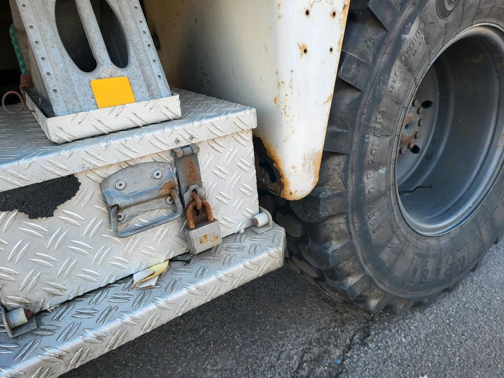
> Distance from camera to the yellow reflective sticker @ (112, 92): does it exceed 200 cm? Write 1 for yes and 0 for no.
0
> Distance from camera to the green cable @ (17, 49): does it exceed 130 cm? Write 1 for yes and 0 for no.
0
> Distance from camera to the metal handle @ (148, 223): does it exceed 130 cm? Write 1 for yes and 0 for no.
0
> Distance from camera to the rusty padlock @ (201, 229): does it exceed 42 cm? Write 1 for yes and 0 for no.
1
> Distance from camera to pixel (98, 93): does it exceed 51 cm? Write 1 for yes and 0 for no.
1
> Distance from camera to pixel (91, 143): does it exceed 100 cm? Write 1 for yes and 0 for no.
0
